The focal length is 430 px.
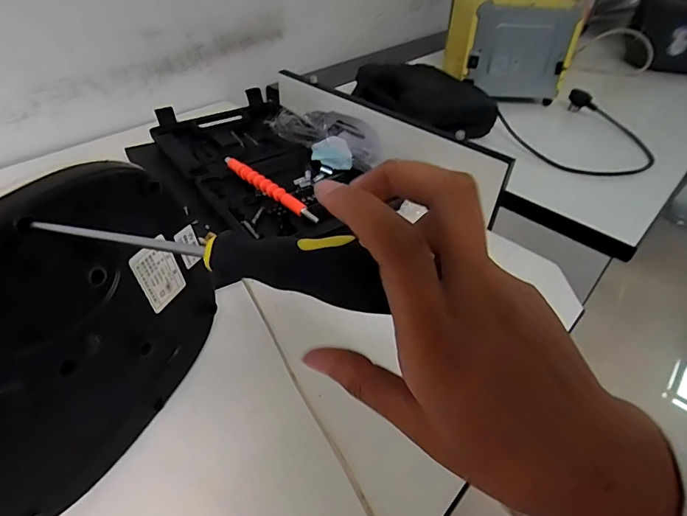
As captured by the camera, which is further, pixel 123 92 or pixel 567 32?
pixel 567 32

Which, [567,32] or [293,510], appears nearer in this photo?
[293,510]

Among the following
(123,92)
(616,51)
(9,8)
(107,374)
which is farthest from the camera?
(616,51)

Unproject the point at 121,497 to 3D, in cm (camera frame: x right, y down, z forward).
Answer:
(-15.8, 17.0, 30.8)

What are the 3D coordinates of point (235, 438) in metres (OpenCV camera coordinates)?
(-0.080, 0.135, 0.322)

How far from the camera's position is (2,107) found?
58.3 cm

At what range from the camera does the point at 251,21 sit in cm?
76.7

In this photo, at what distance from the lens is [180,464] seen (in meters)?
0.32

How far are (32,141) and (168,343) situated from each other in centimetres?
48.3

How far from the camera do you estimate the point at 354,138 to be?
0.60 m

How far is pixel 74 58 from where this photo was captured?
61.2 cm

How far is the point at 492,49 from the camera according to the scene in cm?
75.9

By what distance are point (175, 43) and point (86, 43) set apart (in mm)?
134

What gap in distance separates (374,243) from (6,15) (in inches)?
26.48

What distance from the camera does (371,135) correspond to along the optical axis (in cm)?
59.0

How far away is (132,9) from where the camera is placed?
0.64m

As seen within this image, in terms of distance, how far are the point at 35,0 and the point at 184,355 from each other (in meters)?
0.54

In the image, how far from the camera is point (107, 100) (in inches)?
26.10

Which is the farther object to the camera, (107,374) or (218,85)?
(218,85)

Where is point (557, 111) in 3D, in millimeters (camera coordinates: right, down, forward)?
(417, -285, 844)

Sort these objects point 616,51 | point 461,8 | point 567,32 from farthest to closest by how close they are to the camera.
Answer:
point 616,51, point 461,8, point 567,32

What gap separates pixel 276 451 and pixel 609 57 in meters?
1.19

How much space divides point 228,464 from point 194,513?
0.04 metres
